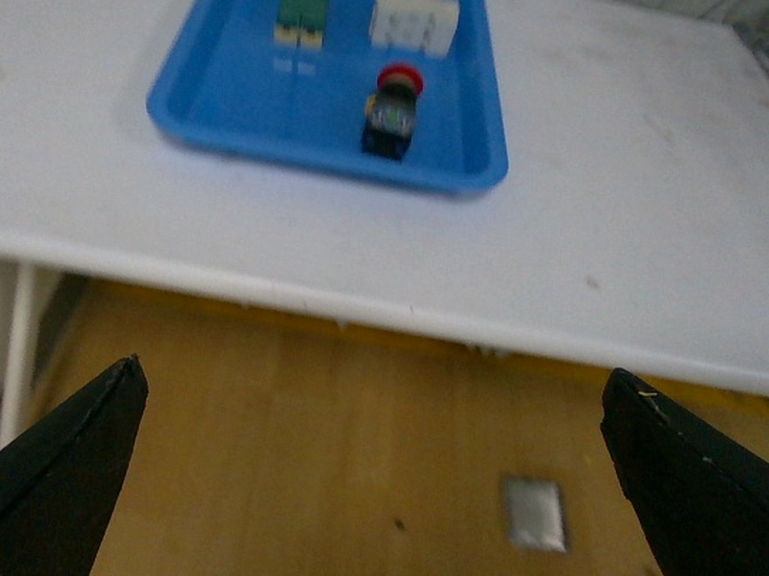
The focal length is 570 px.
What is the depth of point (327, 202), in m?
0.404
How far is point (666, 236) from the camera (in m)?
0.436
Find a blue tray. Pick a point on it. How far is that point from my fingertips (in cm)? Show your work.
Where the fingertips would meet: pixel (364, 363), depth ≈ 10.2 cm
Blue tray: pixel (230, 94), depth ≈ 45.6 cm
Ahead = object depth - fingertip depth = 45.6 - 10.2 = 35.4 cm
Right of the fingertips ≈ -7.6 cm
Down from the fingertips ≈ -14.2 cm
Straight-line distance = sqrt(ahead^2 + right^2 + down^2) = sqrt(35.4^2 + (-7.6)^2 + (-14.2)^2) = 38.9 cm
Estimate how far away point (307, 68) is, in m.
0.490
